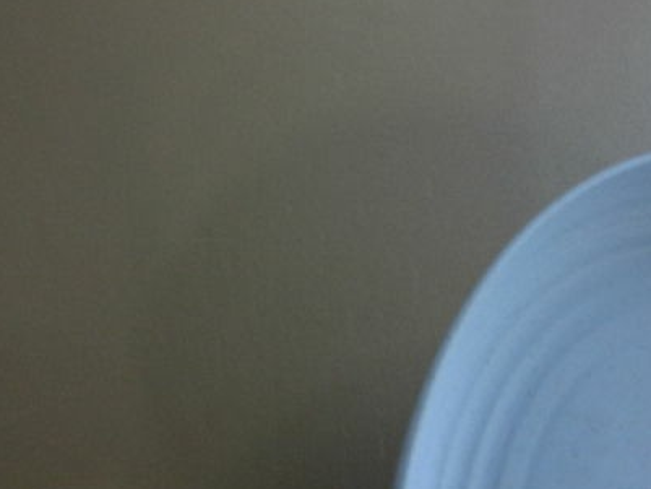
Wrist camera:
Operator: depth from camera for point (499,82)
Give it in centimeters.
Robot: 28.2 centimeters
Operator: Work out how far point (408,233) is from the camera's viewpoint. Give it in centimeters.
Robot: 25.8 centimeters
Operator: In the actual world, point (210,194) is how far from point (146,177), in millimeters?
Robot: 21 millimeters
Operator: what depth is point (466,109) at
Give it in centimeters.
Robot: 27.6 centimeters
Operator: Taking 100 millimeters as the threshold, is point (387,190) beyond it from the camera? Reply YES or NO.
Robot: YES
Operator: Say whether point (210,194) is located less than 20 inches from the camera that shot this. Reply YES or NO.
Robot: YES
